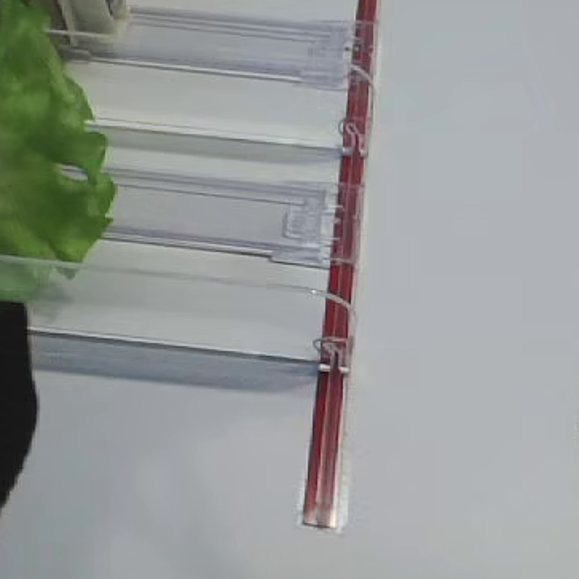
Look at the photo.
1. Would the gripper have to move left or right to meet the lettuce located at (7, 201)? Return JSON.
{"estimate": "left"}
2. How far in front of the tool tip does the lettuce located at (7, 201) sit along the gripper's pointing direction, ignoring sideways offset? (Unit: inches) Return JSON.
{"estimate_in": 6.2}
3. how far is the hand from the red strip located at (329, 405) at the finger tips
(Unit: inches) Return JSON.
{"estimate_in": 6.9}
